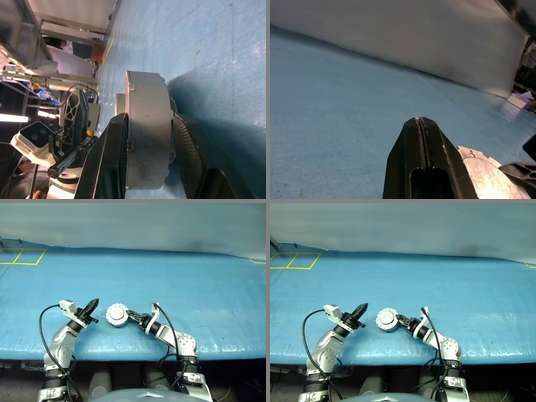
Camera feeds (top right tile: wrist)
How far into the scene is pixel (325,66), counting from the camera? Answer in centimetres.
approximately 32.7 cm
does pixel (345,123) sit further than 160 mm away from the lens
yes
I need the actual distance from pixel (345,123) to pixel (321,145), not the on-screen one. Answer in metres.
approximately 0.048 m
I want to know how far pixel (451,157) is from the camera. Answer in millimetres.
approximately 66 mm
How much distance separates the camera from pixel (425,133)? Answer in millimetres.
approximately 78 mm
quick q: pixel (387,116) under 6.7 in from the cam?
no
